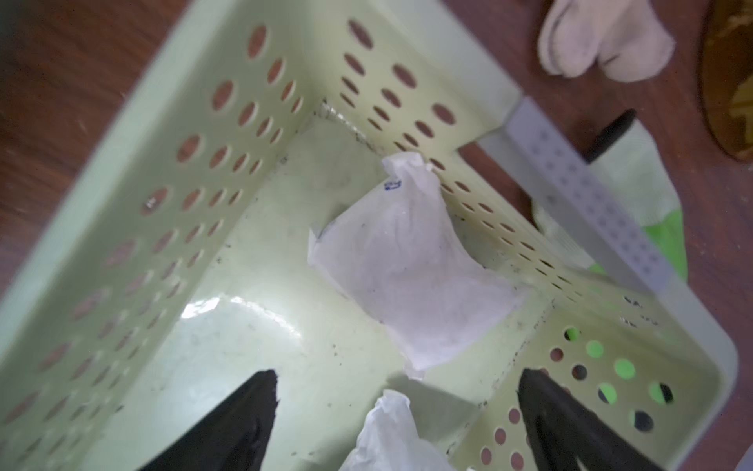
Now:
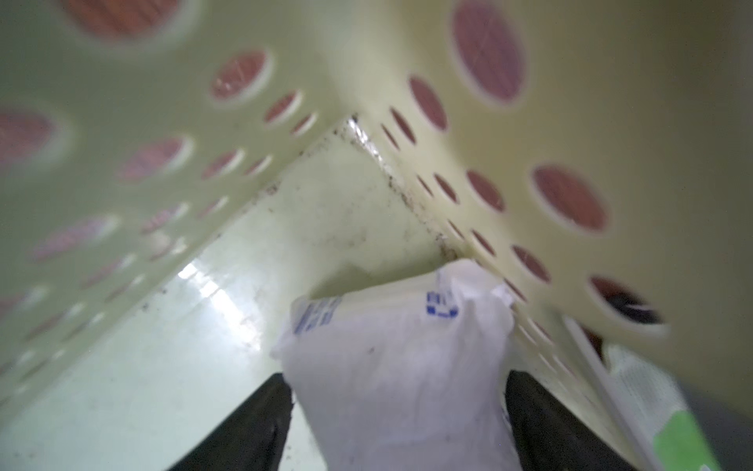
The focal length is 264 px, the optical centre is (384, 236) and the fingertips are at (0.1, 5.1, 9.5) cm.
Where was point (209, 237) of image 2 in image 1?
[249, 203]
